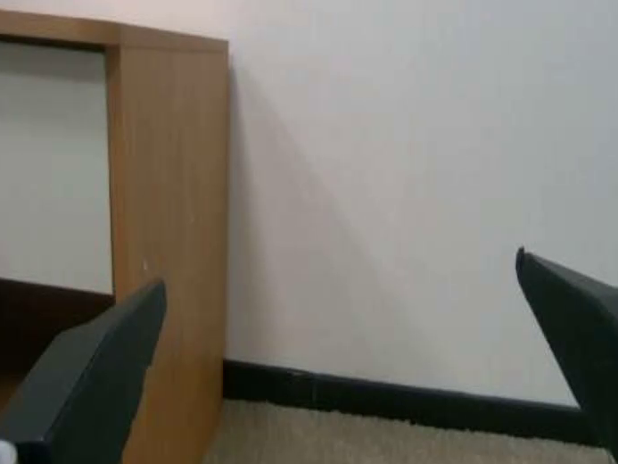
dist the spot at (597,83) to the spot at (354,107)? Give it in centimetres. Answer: Around 37 centimeters.
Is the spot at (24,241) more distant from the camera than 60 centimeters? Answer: No.
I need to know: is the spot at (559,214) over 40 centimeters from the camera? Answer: Yes.
